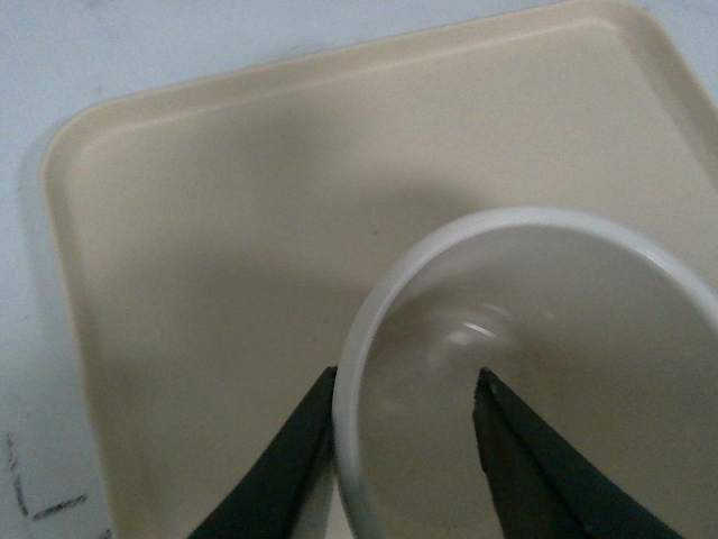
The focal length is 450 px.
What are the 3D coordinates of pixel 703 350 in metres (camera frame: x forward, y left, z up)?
(0.102, -0.079, -0.017)

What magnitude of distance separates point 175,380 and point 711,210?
0.25m

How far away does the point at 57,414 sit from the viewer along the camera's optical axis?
0.512 feet

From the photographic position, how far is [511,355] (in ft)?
0.53

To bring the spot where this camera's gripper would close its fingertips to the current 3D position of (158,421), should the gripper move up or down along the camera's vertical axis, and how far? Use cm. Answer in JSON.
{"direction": "down", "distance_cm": 3.0}

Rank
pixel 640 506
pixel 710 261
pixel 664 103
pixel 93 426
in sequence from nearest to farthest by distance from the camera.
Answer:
pixel 640 506
pixel 93 426
pixel 710 261
pixel 664 103

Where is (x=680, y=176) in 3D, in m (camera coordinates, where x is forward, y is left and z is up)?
(0.212, -0.154, 0.047)

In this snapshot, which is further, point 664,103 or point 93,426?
point 664,103

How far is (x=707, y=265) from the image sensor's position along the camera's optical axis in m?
0.20

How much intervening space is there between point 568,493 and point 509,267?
2.64 inches

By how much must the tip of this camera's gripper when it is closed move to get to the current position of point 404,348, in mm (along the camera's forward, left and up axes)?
(56, -7, -4)

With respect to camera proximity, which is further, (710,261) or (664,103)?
(664,103)

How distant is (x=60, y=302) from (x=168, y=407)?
0.06m

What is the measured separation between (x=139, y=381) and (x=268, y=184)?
9.3 centimetres

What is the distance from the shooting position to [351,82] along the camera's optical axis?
21.2 cm

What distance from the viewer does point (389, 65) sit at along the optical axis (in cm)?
21.7

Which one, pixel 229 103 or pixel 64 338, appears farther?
pixel 229 103

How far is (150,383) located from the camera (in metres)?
0.16

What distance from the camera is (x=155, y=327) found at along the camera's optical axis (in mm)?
168

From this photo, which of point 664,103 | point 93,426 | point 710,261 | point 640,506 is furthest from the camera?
point 664,103

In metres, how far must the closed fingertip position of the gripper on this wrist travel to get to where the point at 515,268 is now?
0.05

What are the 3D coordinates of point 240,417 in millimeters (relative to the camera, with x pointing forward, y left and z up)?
(162, 43, -51)

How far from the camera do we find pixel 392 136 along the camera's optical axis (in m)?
0.20

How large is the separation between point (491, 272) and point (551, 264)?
1.7cm

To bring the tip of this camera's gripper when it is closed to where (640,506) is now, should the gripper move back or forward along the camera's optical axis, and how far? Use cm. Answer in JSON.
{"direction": "back", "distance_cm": 3.8}

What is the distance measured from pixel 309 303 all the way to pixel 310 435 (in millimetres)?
103

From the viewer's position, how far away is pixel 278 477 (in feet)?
0.22
